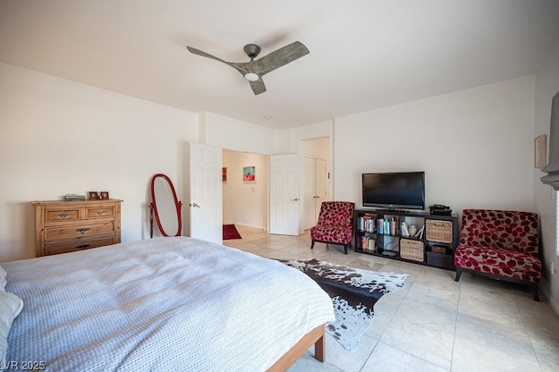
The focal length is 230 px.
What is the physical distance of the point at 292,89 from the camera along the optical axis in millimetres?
3330

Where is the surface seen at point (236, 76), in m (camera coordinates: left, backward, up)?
(0.55, -2.92, 1.41)

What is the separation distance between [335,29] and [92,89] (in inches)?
135

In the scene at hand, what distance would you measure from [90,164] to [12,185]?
30.8 inches

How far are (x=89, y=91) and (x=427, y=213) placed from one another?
17.7 feet

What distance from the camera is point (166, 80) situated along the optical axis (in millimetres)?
3054

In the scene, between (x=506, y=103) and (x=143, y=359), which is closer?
(x=143, y=359)

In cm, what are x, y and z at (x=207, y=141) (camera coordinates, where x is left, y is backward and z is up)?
(141, -443, 87)

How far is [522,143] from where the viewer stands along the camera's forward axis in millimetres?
3011

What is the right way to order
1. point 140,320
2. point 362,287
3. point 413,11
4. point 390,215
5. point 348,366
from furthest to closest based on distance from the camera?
point 390,215 → point 362,287 → point 413,11 → point 348,366 → point 140,320

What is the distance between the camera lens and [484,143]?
129 inches

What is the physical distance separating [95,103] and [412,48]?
4.17 metres

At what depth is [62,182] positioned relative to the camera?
3.05m

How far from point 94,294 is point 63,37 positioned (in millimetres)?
2500

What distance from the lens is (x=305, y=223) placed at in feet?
19.6

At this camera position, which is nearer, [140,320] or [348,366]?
[140,320]

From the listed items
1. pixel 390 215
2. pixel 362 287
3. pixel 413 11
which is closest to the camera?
pixel 413 11

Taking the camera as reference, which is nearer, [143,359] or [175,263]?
[143,359]

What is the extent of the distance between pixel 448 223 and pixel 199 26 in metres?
3.93

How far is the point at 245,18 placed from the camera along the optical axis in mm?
1929

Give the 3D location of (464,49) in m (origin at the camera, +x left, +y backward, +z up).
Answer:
(-1.93, -2.35, 1.42)

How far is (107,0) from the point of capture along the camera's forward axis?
1.76 meters

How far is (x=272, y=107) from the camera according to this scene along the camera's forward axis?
4.11 metres
